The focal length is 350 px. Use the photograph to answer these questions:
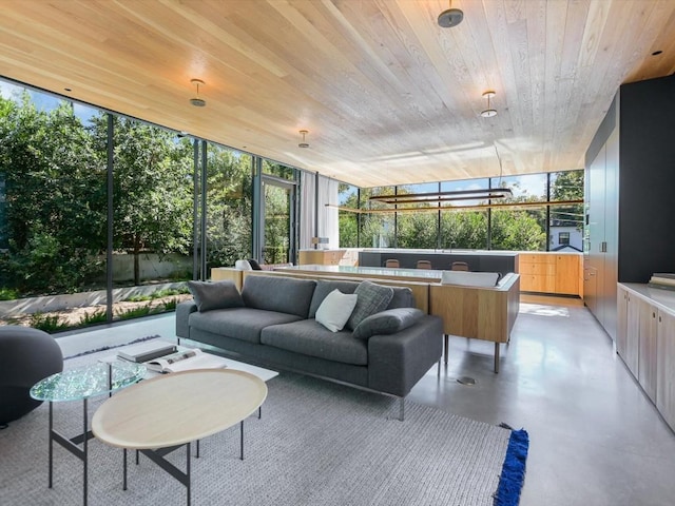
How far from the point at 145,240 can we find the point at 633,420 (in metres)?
6.03

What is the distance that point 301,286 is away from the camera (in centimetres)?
387

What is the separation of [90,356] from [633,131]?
20.2 feet

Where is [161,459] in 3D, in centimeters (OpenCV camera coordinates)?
(-84, 99, 168)

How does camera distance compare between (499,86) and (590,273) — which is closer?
(499,86)

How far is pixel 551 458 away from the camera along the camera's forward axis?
206cm

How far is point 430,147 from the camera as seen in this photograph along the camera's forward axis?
627cm

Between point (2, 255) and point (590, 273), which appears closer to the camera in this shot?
point (2, 255)

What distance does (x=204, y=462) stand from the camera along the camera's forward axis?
199cm

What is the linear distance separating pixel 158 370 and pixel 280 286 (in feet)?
5.74

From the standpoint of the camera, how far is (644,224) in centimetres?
362

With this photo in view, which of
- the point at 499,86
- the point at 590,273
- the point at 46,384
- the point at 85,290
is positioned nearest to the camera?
the point at 46,384

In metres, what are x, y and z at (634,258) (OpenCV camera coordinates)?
(3.12, 0.06, 3.68)

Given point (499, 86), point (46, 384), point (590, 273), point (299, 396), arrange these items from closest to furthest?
1. point (46, 384)
2. point (299, 396)
3. point (499, 86)
4. point (590, 273)

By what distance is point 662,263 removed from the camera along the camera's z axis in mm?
3561

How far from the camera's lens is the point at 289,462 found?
78.5 inches

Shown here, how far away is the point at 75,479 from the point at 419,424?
204 centimetres

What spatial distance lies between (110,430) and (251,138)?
17.0ft

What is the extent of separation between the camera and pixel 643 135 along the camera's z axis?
11.8ft

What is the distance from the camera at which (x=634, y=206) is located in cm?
365

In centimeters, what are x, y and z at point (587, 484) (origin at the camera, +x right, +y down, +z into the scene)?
(131, 121, 183)

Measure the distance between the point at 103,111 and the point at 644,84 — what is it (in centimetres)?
643

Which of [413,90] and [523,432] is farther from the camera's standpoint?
[413,90]
